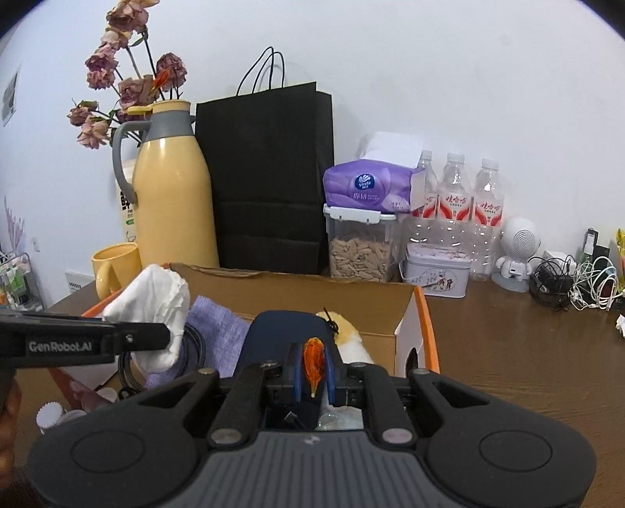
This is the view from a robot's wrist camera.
The lilac cloth at (218, 332) sits 11.0 inches from the camera.
A string stretched from the dark blue zip pouch at (281, 329) to the tissue pack at (370, 187) would measure 10.3 inches.
The camera depth at the tissue pack at (370, 187) is 15.4 inches.
The direct distance between the table at (507, 352) and the lilac cloth at (218, 332) works out to 13.3 inches.
The image puts the surface at (75, 194) at a depth of 30.7 inches.
